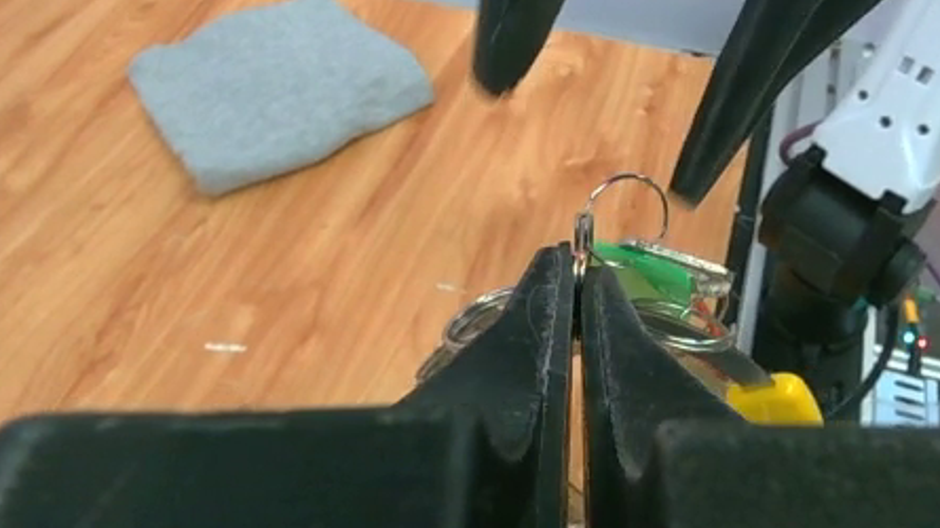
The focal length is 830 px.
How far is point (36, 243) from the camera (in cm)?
56.6
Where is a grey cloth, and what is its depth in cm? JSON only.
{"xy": [275, 83], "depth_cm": 65.5}
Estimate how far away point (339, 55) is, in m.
0.679
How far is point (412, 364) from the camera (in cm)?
51.9
